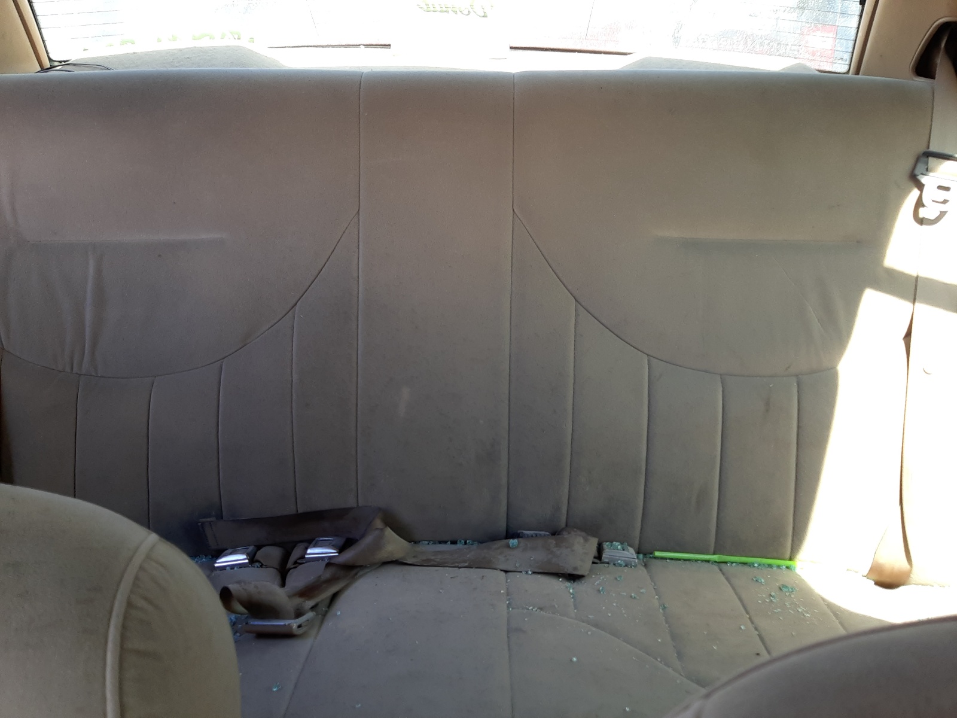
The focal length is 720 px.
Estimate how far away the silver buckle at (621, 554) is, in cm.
95.0
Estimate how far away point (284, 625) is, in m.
0.85
